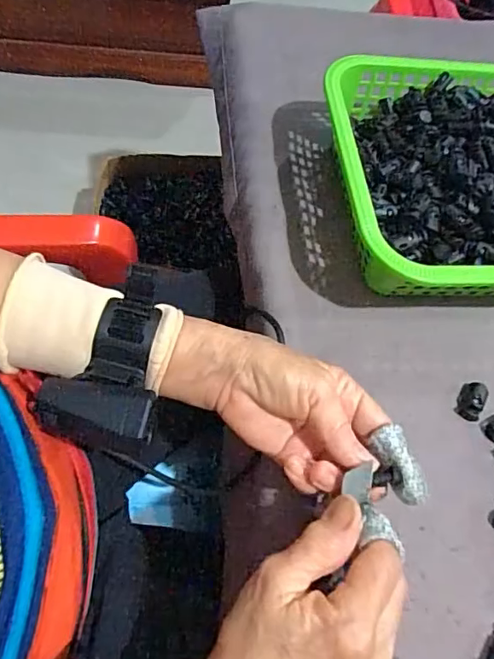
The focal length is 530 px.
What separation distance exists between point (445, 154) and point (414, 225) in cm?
8.0

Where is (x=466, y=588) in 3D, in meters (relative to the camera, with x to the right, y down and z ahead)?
(0.129, 0.150, 0.360)

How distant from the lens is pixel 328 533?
0.993 feet

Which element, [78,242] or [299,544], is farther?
[78,242]

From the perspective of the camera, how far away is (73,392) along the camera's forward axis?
315 mm

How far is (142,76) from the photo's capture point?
113.7 cm

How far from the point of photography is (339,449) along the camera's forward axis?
1.068 feet

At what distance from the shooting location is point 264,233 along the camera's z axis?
431 mm

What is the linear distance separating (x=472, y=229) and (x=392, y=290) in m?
0.07

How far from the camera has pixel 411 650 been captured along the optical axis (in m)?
0.34

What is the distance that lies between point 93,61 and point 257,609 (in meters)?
1.14

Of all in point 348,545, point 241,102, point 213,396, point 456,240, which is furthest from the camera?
point 241,102

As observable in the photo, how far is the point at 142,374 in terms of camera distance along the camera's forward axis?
0.33 meters

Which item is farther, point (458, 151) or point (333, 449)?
point (458, 151)

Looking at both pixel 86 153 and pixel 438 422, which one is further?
pixel 86 153

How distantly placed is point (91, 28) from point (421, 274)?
1.00 m

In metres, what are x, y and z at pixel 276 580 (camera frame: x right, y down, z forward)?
(0.013, 0.121, 0.292)

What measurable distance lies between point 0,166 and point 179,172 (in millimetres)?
486

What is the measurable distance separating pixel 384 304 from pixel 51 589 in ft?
0.96

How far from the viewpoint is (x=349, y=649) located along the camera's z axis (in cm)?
27.3

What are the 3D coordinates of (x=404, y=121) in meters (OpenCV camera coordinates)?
(0.131, -0.174, 0.428)

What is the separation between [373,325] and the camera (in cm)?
42.1

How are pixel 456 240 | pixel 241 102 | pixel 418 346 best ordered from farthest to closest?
pixel 241 102 → pixel 418 346 → pixel 456 240
